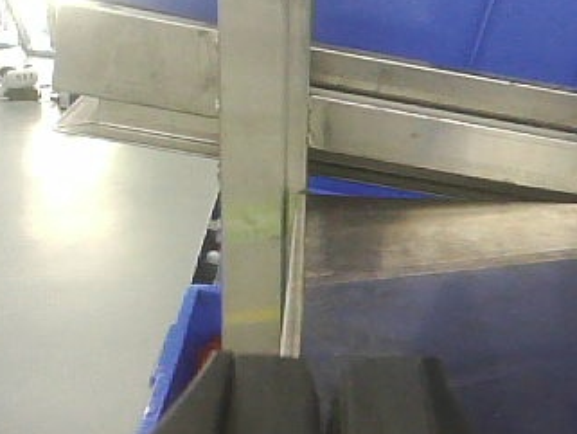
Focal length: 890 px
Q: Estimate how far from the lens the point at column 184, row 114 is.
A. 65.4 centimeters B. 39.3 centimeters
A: A. 65.4 centimeters
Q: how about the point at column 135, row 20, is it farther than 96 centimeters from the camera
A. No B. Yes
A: A. No
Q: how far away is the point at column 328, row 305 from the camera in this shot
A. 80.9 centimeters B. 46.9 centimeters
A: B. 46.9 centimeters
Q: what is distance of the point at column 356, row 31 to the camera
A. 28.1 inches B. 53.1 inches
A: A. 28.1 inches
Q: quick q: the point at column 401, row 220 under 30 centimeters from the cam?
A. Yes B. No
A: B. No
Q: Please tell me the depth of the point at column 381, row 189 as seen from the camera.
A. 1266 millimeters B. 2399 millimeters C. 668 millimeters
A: C. 668 millimeters
